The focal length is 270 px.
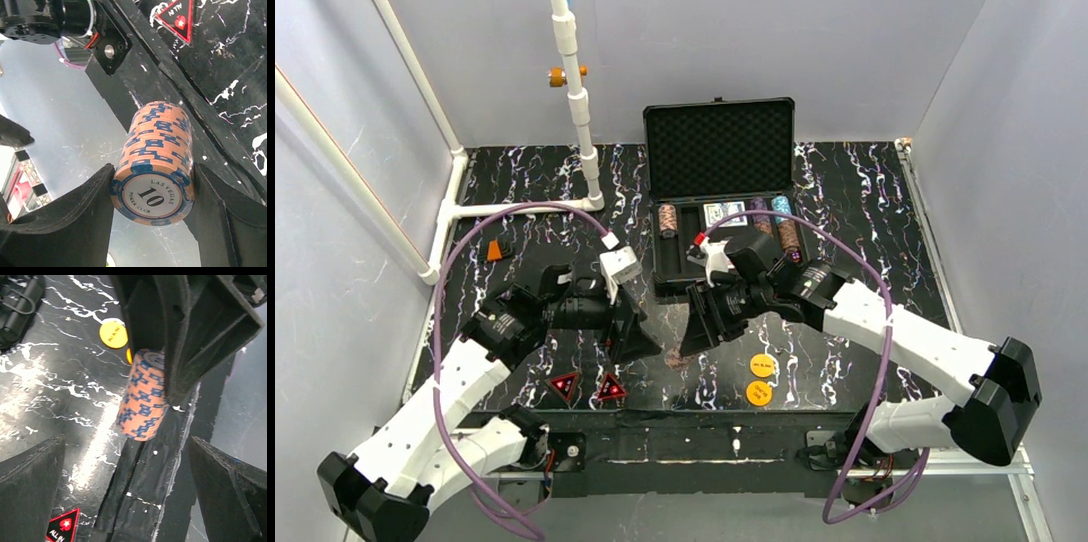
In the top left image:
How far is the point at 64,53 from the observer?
1.695ft

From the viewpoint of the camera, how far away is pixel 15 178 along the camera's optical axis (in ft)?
2.749

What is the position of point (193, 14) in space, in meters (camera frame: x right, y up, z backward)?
(0.069, 0.138, -0.305)

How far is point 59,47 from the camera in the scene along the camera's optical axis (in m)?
0.522

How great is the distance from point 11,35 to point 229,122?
0.284 metres

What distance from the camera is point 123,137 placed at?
448mm

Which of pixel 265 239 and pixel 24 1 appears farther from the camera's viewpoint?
pixel 24 1

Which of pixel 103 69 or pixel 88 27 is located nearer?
pixel 88 27

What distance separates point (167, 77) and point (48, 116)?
352 millimetres

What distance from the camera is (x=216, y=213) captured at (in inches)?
3.35

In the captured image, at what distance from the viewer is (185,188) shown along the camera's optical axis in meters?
0.120

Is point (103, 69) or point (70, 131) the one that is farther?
point (70, 131)

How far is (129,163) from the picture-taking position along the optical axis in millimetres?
123

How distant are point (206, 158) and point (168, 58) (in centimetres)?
13.9

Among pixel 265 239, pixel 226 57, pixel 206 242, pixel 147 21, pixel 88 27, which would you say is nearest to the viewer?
pixel 265 239

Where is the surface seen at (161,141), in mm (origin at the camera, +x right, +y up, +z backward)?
(14, -4, -133)

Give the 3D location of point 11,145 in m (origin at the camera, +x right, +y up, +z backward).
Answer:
(-0.059, -0.006, -0.137)

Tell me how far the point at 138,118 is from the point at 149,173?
5.3cm

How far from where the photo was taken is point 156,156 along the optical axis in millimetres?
121

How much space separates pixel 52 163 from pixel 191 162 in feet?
1.873

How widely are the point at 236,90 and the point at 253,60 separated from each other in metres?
0.036

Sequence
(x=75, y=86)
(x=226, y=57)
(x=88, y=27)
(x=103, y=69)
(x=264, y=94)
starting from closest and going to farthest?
(x=264, y=94) → (x=226, y=57) → (x=88, y=27) → (x=103, y=69) → (x=75, y=86)

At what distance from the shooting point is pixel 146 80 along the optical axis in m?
0.388
